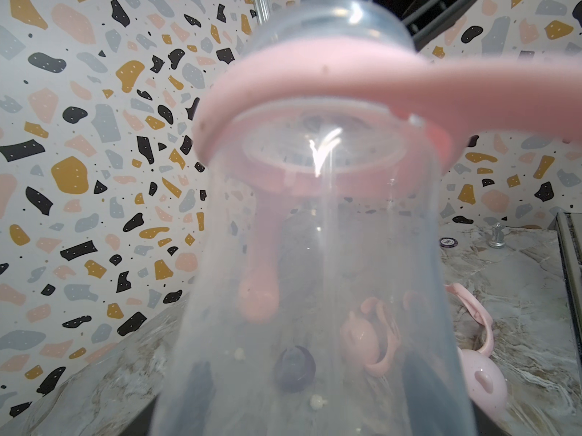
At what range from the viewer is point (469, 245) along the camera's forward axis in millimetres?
530

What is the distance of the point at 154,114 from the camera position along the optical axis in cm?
59.3

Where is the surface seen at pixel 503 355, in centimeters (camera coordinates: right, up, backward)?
(29.4, -17.8, -31.6)

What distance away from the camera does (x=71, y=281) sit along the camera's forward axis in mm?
500

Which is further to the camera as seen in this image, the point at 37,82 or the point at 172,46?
the point at 172,46

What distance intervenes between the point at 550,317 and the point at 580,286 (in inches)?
3.66

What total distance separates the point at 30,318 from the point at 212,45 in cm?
70.4

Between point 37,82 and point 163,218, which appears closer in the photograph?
point 37,82

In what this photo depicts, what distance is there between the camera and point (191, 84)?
25.69 inches

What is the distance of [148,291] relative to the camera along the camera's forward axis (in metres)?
0.606

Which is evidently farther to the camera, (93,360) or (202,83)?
(202,83)

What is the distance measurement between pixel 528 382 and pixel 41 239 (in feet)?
2.589

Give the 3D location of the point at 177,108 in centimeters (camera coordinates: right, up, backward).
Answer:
(-28.0, 25.4, -62.9)

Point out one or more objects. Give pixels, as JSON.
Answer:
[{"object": "clear bottle", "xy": [315, 264]}]

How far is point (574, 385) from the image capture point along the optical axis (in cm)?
26.7

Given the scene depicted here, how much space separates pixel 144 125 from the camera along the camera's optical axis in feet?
1.897

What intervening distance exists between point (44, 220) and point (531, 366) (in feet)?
2.637

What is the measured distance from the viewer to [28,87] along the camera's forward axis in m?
0.449
